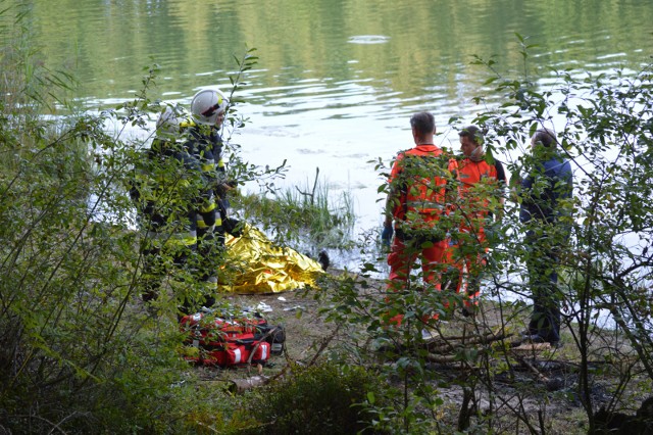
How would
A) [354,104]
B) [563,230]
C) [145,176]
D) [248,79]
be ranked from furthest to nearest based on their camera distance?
[248,79], [354,104], [145,176], [563,230]

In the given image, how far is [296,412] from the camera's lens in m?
8.16

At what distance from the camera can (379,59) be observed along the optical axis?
4297 cm

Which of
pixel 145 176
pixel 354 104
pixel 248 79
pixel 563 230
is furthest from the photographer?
pixel 248 79

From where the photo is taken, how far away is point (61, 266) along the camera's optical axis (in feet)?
24.1

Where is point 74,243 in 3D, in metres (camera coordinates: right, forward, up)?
(-1.00, 7.49, -0.10)

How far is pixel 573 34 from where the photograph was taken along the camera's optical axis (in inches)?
1784

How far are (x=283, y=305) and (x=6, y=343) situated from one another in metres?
7.92

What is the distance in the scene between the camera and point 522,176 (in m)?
7.07

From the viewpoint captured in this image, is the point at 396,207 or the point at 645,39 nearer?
the point at 396,207

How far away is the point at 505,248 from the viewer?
6.51m

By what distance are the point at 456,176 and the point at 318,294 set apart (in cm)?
65

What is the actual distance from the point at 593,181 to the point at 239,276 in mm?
9293

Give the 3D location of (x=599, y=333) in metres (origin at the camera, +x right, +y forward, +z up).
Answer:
(0.98, 6.80, -0.42)

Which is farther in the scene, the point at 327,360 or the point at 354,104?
the point at 354,104

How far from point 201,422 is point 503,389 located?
240 centimetres

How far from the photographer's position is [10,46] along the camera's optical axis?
22.7m

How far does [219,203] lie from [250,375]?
2.24 m

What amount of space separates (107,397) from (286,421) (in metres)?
0.94

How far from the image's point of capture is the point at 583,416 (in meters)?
9.86

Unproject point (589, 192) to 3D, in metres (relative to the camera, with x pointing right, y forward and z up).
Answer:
(0.92, 6.64, 0.09)

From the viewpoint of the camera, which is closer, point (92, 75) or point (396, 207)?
point (396, 207)

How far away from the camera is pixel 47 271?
7.55m
